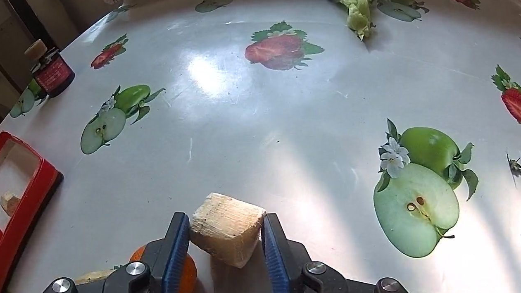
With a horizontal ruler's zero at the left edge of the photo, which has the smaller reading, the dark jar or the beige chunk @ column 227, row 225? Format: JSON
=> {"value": "the dark jar"}
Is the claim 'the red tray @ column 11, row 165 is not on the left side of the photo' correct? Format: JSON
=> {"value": "no"}
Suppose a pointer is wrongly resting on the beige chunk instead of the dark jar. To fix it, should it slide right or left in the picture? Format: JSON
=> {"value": "left"}
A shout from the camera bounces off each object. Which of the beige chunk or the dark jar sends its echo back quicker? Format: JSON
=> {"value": "the beige chunk"}
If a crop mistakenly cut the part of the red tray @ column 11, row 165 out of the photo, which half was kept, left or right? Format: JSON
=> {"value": "right"}
